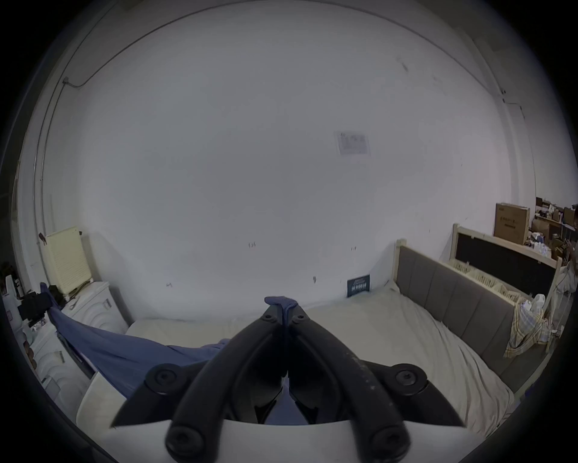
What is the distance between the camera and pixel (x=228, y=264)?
95.1 cm.
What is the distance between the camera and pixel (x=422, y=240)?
108.2 cm.
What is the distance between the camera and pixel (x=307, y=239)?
97.5 cm.
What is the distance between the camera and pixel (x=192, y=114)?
74.3 cm.
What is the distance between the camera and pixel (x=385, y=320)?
74.6 cm.
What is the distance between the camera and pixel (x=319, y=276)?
103.0 cm.
